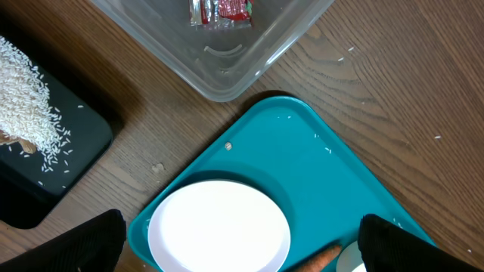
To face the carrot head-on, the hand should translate one hundred nine millimetres to the right and two hundred thirty-five millimetres down.
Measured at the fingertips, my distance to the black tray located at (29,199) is three hundred fifty-six millimetres.
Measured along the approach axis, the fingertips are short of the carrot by one hundred sixty millimetres.
